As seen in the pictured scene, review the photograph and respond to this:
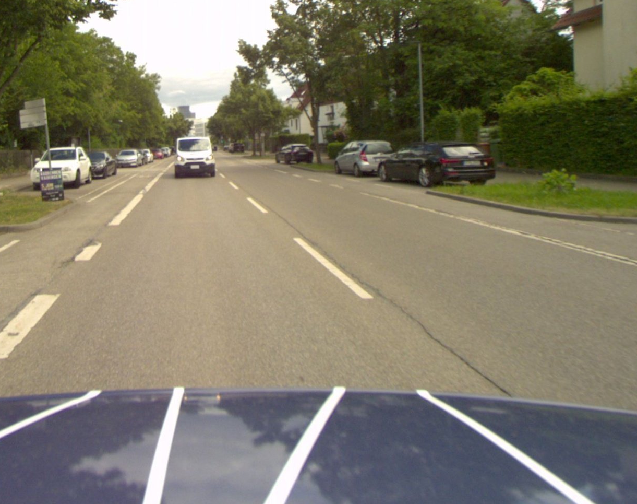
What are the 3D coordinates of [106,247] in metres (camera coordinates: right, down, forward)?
(-3.51, 0.01, 7.48)

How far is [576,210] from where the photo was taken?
1106 cm

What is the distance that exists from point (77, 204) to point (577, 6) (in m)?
22.0

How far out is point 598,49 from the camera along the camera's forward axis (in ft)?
71.6

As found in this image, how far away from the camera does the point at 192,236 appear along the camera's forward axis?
8.44 metres

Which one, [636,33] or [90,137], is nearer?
[636,33]

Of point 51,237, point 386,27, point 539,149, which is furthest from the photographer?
point 386,27

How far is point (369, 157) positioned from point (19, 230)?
1541 cm

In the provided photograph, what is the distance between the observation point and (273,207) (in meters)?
12.2

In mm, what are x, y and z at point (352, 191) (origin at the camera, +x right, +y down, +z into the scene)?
(931, -1901, 15899)

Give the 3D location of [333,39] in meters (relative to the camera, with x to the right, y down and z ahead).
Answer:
(0.85, -11.81, 26.40)

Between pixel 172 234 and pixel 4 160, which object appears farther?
pixel 4 160

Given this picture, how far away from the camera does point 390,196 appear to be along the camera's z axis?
48.5ft

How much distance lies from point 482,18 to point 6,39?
20819 mm

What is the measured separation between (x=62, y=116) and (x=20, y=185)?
1004cm

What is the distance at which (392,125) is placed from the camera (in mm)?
28831

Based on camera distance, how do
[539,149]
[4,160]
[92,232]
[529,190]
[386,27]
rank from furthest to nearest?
[386,27], [4,160], [539,149], [529,190], [92,232]

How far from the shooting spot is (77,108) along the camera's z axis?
29.8 m

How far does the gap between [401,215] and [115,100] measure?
51.8 m

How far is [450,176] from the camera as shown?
1563 centimetres

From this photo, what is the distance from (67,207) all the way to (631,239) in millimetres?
11247

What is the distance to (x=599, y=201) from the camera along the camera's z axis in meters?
11.6

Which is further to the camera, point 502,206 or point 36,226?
point 502,206
